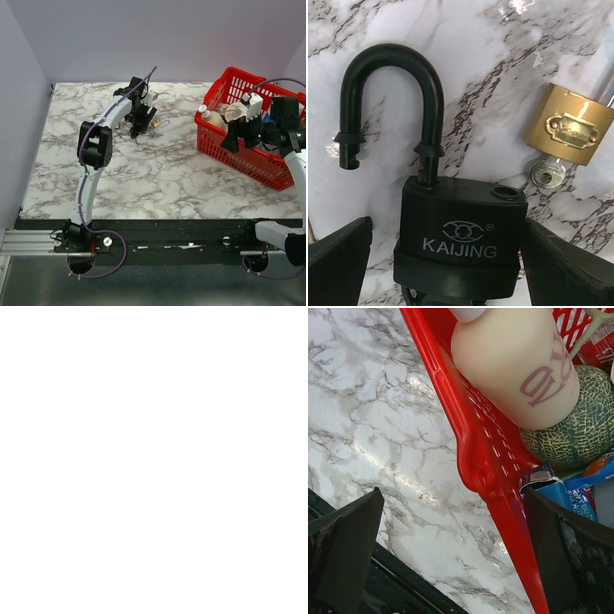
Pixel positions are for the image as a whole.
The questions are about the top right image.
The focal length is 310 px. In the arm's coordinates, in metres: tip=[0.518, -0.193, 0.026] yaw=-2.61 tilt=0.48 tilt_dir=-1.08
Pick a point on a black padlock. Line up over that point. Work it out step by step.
Black padlock: pixel (460, 229)
Going straight down, the gripper lands at: (444, 223)
Gap right in the picture ≈ 0.007 m
Gap up in the picture ≈ 0.011 m
Picture right, in the arm's axes = (cos(yaw), sin(yaw)) = (cos(-2.61), sin(-2.61)) = (-0.862, -0.507)
Picture up, in the arm's axes = (-sin(yaw), cos(yaw)) = (0.507, -0.862)
Move = gap right × picture right + gap up × picture up = 0.007 × (-0.862, -0.507) + 0.011 × (0.507, -0.862) = (0.000, -0.013) m
New position = tip + move = (0.518, -0.193) + (0.000, -0.013) = (0.518, -0.206) m
Distance to move = √(0.000² + (-0.013)²) = 0.013 m
Lined up before the move (within 0.02 m)? 0.013 < 0.02, so yes
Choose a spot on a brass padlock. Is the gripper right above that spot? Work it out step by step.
Brass padlock: pixel (570, 123)
Going straight down, the gripper lands at: (444, 223)
Gap right in the picture ≈ 0.052 m
Gap up in the picture ≈ 0.051 m
Picture right, in the arm's axes = (cos(yaw), sin(yaw)) = (cos(-2.61), sin(-2.61)) = (-0.862, -0.507)
Picture up, in the arm's axes = (-sin(yaw), cos(yaw)) = (0.507, -0.862)
Move = gap right × picture right + gap up × picture up = 0.052 × (-0.862, -0.507) + 0.051 × (0.507, -0.862) = (-0.019, -0.070) m
New position = tip + move = (0.518, -0.193) + (-0.019, -0.070) = (0.499, -0.263) m
Distance to move = √((-0.019)² + (-0.070)²) = 0.073 m
Lined up (within 0.02 m)? 0.073 ≥ 0.02, so no
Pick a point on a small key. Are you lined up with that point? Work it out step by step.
Small key: pixel (548, 176)
Going straight down, the gripper lands at: (444, 223)
Gap right in the picture ≈ 0.049 m
Gap up in the picture ≈ 0.024 m
Picture right, in the arm's axes = (cos(yaw), sin(yaw)) = (cos(-2.61), sin(-2.61)) = (-0.862, -0.507)
Picture up, in the arm's axes = (-sin(yaw), cos(yaw)) = (0.507, -0.862)
Move = gap right × picture right + gap up × picture up = 0.049 × (-0.862, -0.507) + 0.024 × (0.507, -0.862) = (-0.030, -0.046) m
New position = tip + move = (0.518, -0.193) + (-0.030, -0.046) = (0.488, -0.239) m
Distance to move = √((-0.030)² + (-0.046)²) = 0.055 m
Lined up (within 0.02 m)? 0.055 ≥ 0.02, so no
